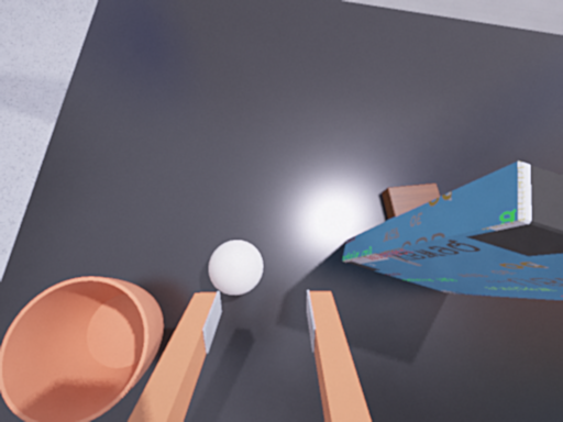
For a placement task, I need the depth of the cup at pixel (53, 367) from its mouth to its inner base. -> Approximately 2 inches
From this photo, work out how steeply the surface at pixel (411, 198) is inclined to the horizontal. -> Approximately 0 deg
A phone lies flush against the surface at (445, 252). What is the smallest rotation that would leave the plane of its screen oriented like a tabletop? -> Approximately 90 deg
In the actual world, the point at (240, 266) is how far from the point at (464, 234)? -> Approximately 5 inches
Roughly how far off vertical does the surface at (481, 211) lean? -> Approximately 0 deg
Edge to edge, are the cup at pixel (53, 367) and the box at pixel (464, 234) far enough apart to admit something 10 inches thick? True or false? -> False
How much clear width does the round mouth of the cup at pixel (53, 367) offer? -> Approximately 3 inches
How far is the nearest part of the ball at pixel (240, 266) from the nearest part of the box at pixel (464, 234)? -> Approximately 3 inches
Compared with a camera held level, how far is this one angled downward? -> Approximately 73 deg
